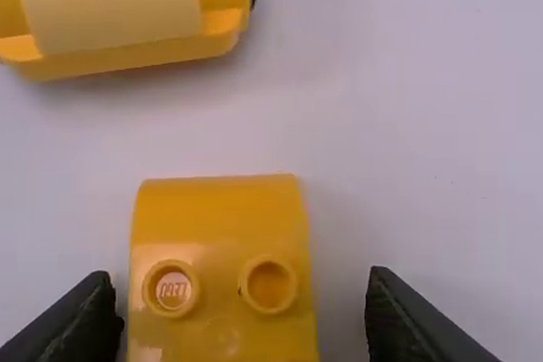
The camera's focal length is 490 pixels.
Q: Please report the left/right offset of the curved orange-yellow block located at (222, 313) from the gripper. [cm] Return JSON. Count right as positive.
A: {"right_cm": -0.3}
